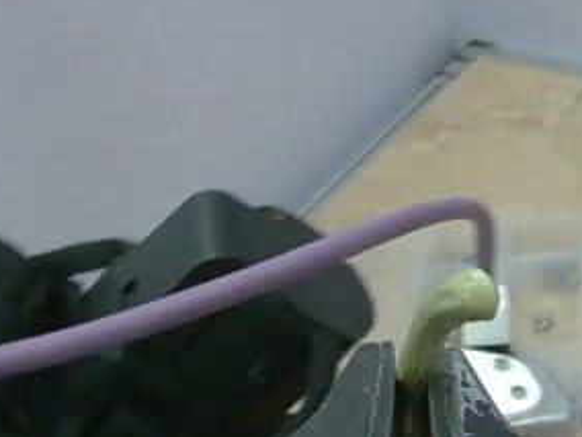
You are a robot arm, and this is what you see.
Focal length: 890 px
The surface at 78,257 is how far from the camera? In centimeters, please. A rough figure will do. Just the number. 33
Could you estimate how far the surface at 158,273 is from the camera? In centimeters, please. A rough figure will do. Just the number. 28
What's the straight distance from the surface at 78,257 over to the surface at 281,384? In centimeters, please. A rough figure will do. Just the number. 10
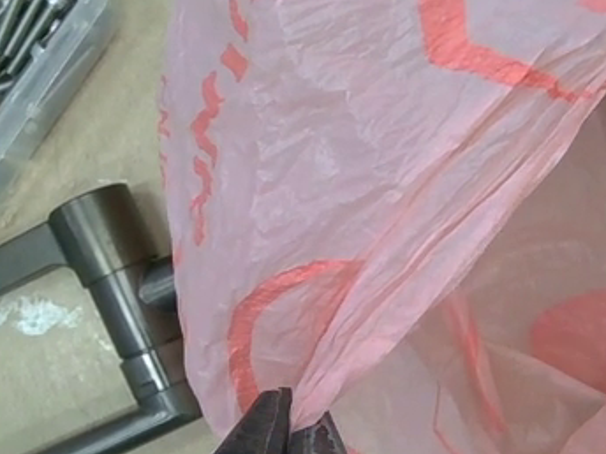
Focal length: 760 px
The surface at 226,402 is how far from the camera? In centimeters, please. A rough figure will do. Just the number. 14
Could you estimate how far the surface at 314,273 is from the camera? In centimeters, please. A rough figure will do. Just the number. 13
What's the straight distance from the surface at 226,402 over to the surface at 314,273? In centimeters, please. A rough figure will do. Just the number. 3
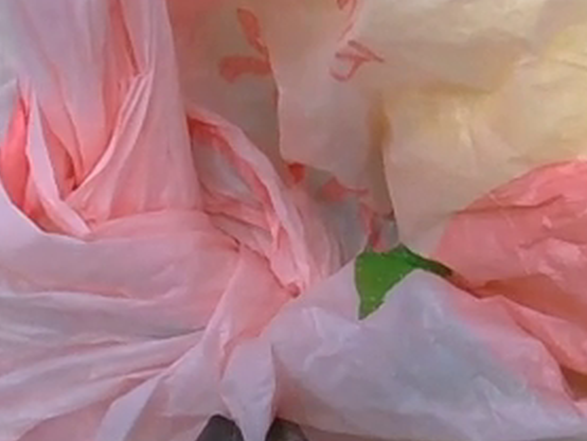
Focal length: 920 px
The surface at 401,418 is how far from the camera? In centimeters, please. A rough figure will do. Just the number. 12
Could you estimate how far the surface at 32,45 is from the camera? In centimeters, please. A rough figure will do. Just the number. 14
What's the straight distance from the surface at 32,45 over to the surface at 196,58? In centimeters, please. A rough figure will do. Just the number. 3
